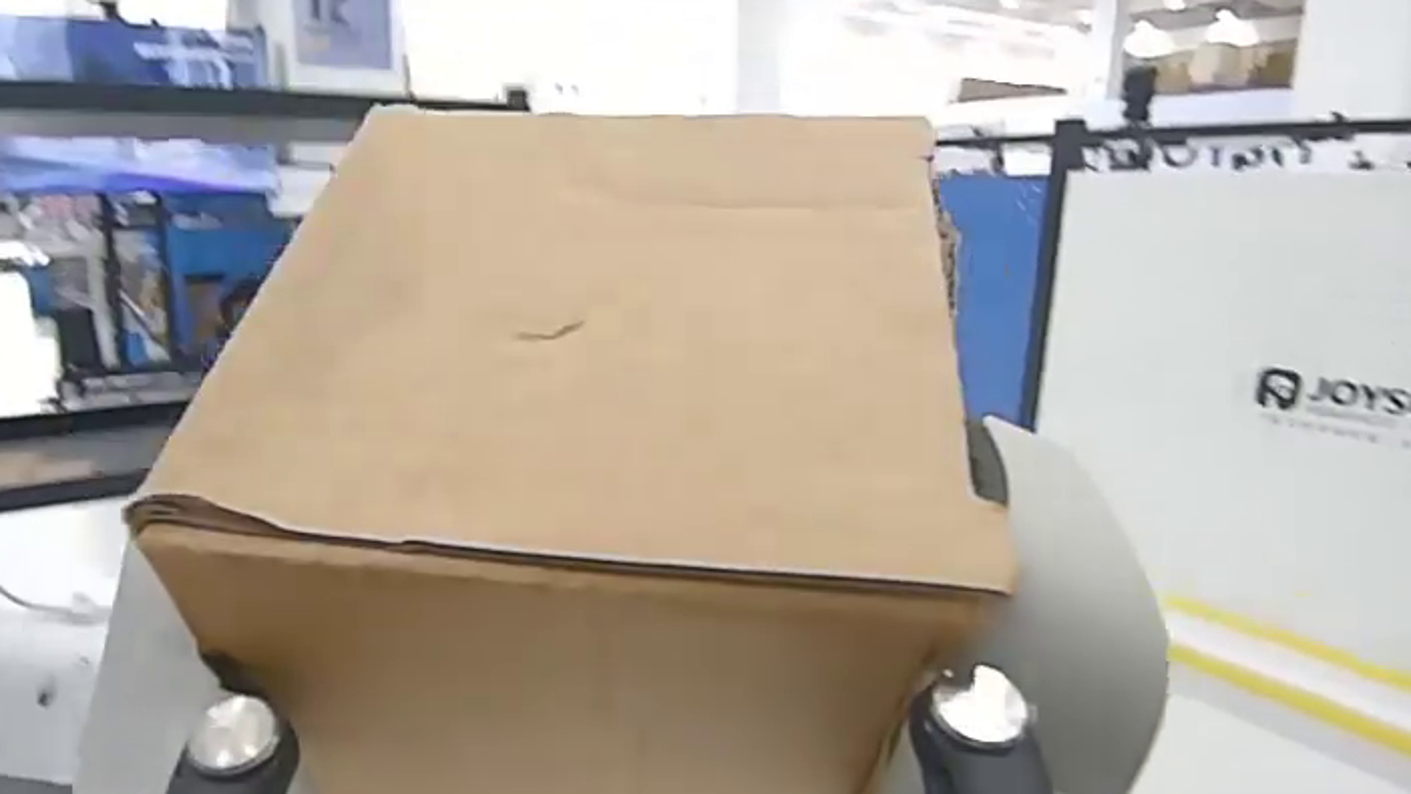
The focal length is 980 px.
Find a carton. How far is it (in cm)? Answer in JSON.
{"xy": [573, 497], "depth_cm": 8.7}
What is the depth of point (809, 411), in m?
0.095
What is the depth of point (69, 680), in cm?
42.2
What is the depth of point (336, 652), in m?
0.093
